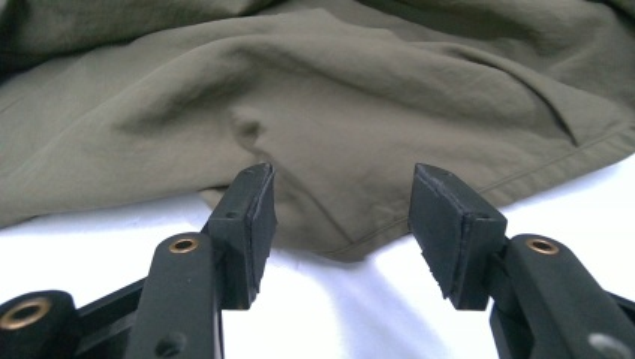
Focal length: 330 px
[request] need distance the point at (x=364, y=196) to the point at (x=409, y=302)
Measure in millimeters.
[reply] 44 millimetres
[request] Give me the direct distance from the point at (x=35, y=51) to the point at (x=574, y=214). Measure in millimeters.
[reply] 309 millimetres
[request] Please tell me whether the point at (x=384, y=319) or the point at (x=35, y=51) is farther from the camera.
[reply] the point at (x=35, y=51)
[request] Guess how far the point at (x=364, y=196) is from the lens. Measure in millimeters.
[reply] 117 millimetres
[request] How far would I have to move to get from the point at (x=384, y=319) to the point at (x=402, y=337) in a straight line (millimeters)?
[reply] 8 millimetres
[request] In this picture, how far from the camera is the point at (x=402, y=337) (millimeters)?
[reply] 115 millimetres
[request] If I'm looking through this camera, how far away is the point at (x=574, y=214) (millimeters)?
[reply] 125 millimetres
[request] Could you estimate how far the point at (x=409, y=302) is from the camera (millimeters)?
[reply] 122 millimetres
